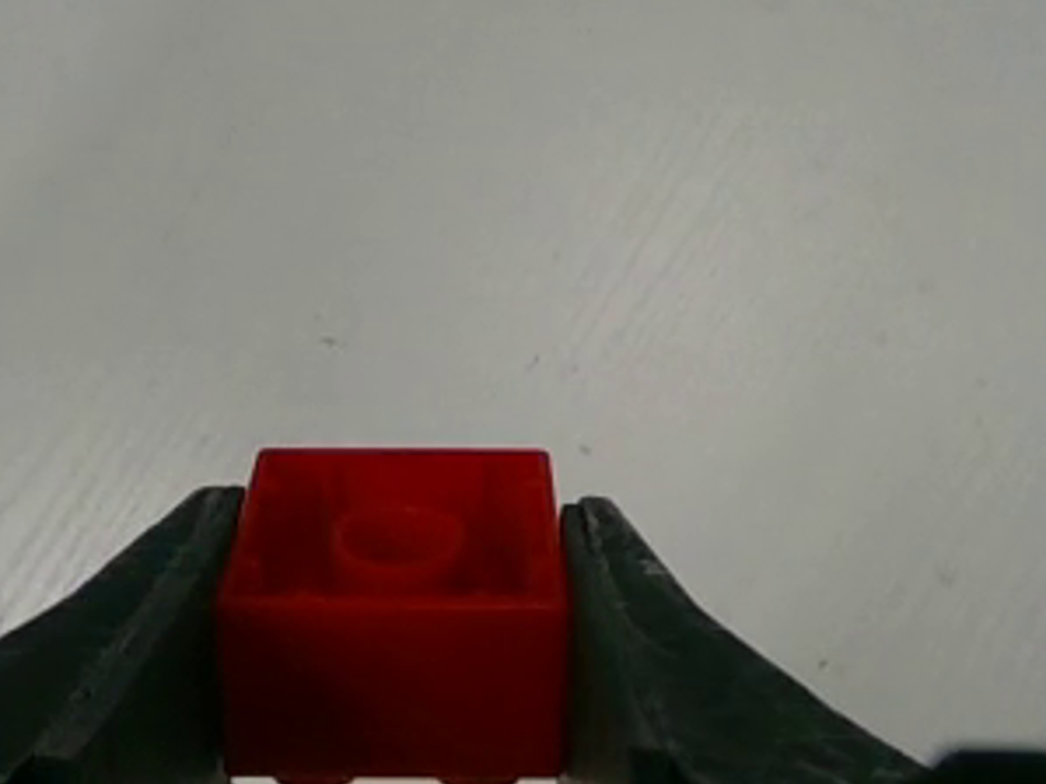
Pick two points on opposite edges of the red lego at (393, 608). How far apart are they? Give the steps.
Actual span: about 3.2 cm
Edge pixels: (390, 773), (396, 451)
Apparent span = sqrt((396 - 390)^2 + (773 - 451)^2) = 322 px
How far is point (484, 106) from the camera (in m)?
0.35
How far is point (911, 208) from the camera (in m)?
0.34
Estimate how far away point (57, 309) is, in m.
0.35
